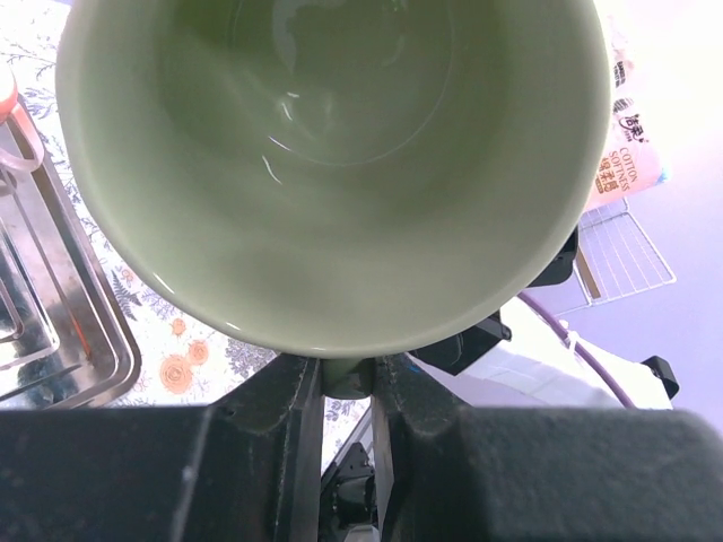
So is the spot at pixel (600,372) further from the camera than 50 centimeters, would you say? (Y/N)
N.
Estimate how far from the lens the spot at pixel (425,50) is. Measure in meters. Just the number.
0.134
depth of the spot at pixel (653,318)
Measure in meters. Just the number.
0.668
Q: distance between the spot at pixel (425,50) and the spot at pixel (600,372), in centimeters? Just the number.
31.7
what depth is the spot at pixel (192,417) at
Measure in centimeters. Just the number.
3.3
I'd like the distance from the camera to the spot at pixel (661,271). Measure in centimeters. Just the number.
45.6
